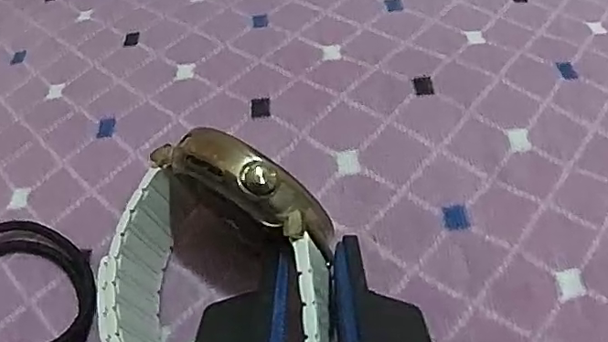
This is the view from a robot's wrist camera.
The width across the gold watch case at pixel (210, 158) works out to 1.3 centimeters.
